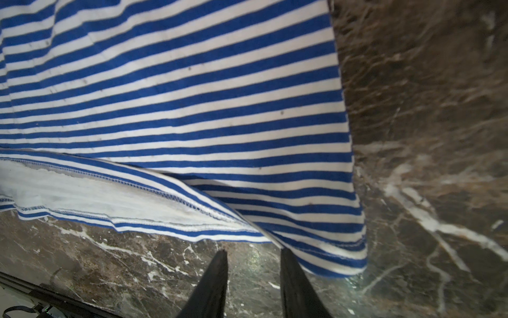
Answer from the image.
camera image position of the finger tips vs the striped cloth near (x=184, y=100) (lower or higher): Lower
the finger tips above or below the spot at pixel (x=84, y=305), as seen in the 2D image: Above
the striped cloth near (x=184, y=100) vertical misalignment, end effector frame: Up 2.7 inches
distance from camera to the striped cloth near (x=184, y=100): 4.0 inches
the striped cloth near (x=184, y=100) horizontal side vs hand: Left
